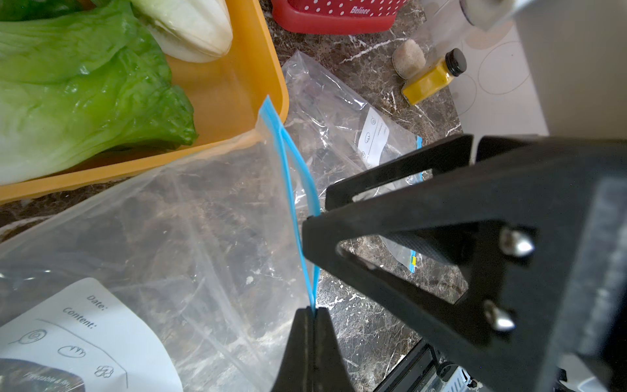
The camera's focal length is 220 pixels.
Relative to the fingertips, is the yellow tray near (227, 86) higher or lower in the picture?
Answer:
The yellow tray near (227, 86) is higher in the picture.
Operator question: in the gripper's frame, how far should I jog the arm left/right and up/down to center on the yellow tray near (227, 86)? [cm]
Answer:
The gripper should go 11 cm left and 8 cm up.
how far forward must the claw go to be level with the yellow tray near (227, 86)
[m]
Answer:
Close to 0.25 m.
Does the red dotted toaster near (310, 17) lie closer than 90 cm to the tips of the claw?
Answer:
Yes.
